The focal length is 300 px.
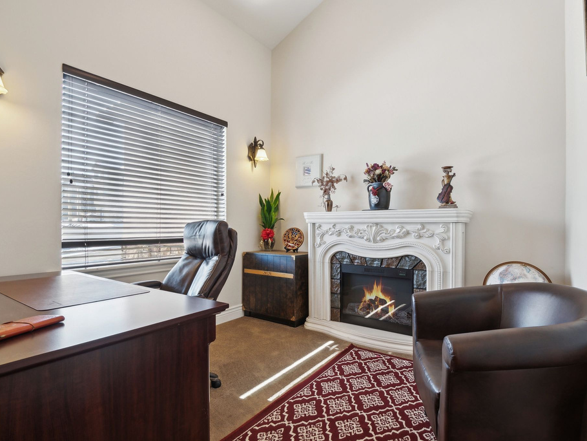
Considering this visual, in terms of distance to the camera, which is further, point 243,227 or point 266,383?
point 243,227

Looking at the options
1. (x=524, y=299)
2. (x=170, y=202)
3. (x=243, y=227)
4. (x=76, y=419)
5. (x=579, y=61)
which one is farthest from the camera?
(x=243, y=227)

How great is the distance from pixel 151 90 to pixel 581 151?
3.26 meters

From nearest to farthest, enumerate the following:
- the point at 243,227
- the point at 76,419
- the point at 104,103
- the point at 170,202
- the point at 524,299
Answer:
the point at 76,419 → the point at 524,299 → the point at 104,103 → the point at 170,202 → the point at 243,227

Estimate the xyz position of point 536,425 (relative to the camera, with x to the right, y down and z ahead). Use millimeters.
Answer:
(823, 692, 987)

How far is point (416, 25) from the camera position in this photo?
2.95m

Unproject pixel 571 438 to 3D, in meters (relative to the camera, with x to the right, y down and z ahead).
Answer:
(0.96, 0.75, 1.00)

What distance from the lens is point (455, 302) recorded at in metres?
1.54

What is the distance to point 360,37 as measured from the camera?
131 inches

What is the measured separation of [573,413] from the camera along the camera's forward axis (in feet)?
3.25

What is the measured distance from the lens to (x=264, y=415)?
170cm

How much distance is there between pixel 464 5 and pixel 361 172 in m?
1.75

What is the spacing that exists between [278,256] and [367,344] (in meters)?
1.24

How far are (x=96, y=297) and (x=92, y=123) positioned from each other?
1.71 metres

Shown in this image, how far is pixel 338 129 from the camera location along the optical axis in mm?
3428

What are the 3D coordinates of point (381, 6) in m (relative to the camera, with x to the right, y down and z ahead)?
(0.94, -2.27, 3.17)

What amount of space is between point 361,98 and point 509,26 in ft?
4.51

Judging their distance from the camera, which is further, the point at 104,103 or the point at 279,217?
the point at 279,217

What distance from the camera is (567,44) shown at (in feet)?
7.12

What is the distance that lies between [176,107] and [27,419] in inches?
109

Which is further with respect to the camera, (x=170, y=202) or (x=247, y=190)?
(x=247, y=190)

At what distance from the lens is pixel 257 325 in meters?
3.23

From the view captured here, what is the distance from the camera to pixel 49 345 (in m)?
0.82
